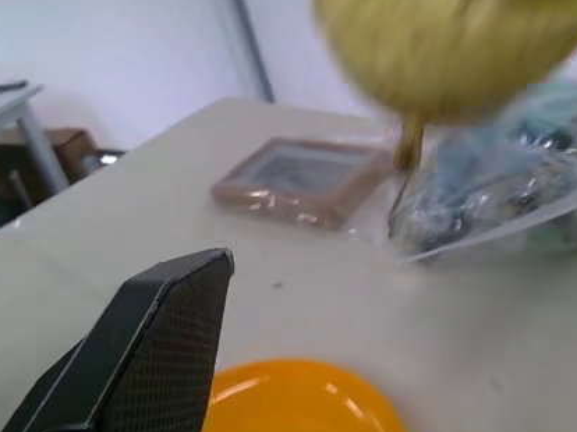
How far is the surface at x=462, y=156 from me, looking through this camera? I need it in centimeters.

43.0

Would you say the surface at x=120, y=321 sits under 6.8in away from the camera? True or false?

True.

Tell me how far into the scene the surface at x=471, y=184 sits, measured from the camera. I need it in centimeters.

40.3

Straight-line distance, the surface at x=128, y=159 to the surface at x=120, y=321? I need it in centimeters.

81.7

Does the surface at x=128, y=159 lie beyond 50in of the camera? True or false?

False.

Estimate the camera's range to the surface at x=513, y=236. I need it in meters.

0.428

